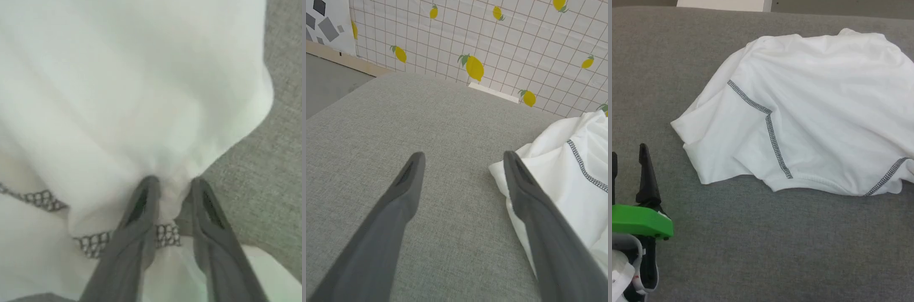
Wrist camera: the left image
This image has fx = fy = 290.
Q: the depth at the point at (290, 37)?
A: 9.5 centimetres
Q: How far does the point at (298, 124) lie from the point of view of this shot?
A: 9.6 centimetres
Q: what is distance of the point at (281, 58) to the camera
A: 9.5 centimetres
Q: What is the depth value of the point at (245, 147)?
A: 9.6 centimetres
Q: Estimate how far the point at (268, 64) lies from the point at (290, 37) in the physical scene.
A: 1.2 centimetres
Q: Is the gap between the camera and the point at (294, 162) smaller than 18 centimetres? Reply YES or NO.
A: YES
